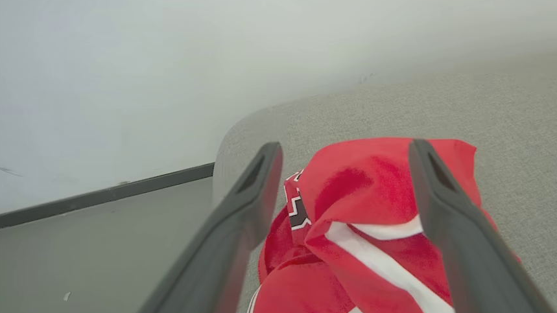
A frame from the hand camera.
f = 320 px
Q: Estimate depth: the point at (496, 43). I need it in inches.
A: 24 inches
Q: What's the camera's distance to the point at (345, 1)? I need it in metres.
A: 0.53 metres
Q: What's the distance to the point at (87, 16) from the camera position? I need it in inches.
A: 21 inches
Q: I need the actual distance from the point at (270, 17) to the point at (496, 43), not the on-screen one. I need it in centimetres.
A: 47 centimetres
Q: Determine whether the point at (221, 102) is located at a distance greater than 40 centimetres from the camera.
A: yep
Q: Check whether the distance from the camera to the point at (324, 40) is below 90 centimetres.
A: yep
